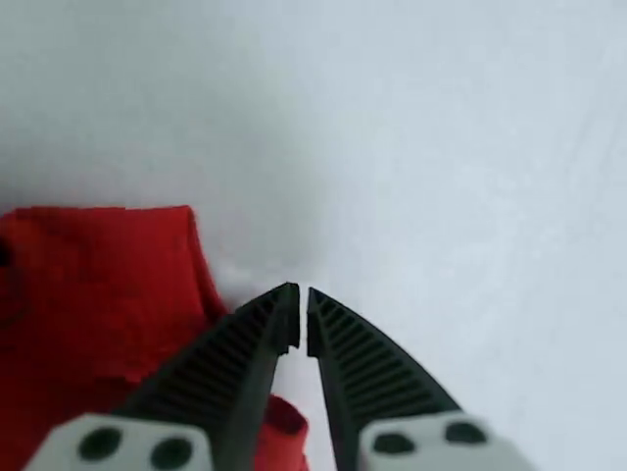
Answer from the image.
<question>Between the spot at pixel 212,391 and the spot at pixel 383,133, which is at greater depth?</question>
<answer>the spot at pixel 383,133</answer>
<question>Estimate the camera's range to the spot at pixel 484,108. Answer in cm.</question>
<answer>13.1 centimetres</answer>
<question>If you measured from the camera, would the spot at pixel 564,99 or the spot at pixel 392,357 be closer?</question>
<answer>the spot at pixel 392,357</answer>
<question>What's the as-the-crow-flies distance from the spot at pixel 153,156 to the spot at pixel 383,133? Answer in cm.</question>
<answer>7.0 centimetres</answer>
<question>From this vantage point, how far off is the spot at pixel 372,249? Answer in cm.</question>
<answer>14.3 centimetres</answer>
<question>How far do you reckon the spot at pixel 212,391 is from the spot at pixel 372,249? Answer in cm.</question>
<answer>7.1 centimetres</answer>
